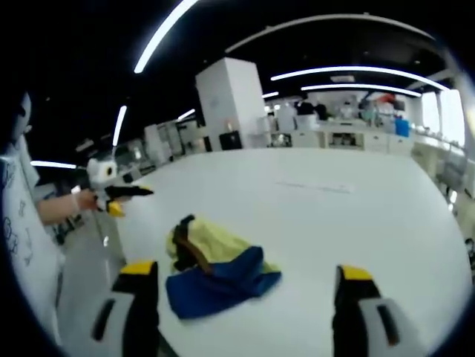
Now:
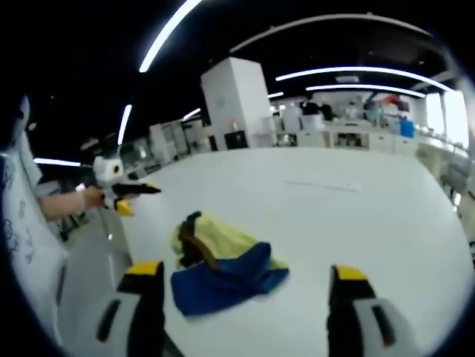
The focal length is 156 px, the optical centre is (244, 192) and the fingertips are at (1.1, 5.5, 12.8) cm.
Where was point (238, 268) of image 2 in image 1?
[231, 272]
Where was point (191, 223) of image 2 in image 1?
[185, 227]
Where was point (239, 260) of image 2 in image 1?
[232, 264]
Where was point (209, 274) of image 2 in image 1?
[203, 278]
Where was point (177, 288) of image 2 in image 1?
[172, 292]
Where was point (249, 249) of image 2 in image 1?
[241, 253]
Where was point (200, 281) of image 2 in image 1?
[194, 285]
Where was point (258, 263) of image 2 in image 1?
[251, 267]
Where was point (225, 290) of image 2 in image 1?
[219, 294]
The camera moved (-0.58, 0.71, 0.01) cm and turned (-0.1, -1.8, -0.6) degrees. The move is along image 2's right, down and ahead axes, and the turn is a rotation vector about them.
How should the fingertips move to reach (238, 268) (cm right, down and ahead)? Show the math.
In image 1: (231, 272)
Lens distortion: small
Without the rotation = (231, 272) rotated by (0.1, 1.8, 0.6) degrees = (235, 271)
Parallax in x = 235 − 238 = -3 px, too small to triangulate
Depth ≈ 23.6 cm
Right of the camera ≈ -1.0 cm
Down from the camera ≈ 12.5 cm
Offset = (right, down, depth) − fingertips = (-1.0, 12.5, 23.6) − (1.1, 5.5, 12.8) = (-2.1, 7.0, 10.8) cm
If I closed now, would that point be between the fingertips? no
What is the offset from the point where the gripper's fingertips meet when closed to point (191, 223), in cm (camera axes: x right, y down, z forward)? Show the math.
In image 1: (185, 227)
Lens distortion: small
Without the rotation = (185, 227) rotated by (0.1, 1.8, 0.6) degrees = (190, 226)
Parallax in y = 226 − 223 = 3 px, too small to triangulate
Depth ≈ 34.1 cm
Right of the camera ≈ -12.1 cm
Down from the camera ≈ 7.1 cm
Offset = (right, down, depth) − fingertips = (-12.1, 7.1, 34.1) − (1.1, 5.5, 12.8) = (-13.2, 1.6, 21.3) cm
If I closed now, would that point be between the fingertips? no
